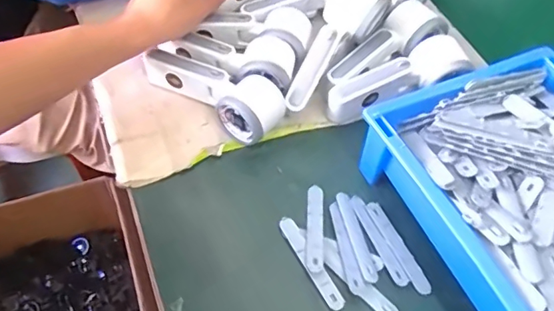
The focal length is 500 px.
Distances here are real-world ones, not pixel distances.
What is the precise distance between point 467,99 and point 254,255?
0.245 meters

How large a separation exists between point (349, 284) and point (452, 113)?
178 mm

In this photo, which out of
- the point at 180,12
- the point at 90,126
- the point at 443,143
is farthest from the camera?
the point at 90,126

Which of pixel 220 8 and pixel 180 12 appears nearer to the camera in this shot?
pixel 180 12

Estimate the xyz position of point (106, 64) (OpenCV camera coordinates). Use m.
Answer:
(-0.169, -0.090, 0.484)

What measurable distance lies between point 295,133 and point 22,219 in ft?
2.178

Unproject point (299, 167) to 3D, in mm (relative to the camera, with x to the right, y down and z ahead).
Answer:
(23, 12, 526)

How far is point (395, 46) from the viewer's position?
0.582 metres

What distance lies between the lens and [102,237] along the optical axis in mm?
1099

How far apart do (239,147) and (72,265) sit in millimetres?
664

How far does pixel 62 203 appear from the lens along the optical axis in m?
0.956

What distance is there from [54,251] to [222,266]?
2.343 feet

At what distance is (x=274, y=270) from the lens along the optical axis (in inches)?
18.30

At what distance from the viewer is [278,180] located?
51.5cm

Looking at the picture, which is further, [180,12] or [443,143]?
[180,12]

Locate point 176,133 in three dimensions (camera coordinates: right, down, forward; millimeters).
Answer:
(-107, -23, 524)

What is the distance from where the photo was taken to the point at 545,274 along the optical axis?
1.265 ft

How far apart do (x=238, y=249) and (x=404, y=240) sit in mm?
159

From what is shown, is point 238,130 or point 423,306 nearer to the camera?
point 423,306

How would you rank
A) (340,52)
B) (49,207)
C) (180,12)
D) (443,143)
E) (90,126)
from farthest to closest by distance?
(49,207), (90,126), (340,52), (180,12), (443,143)

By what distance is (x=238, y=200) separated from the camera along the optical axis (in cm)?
50.2

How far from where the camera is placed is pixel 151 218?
1.597 feet

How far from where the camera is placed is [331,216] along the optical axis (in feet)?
1.618
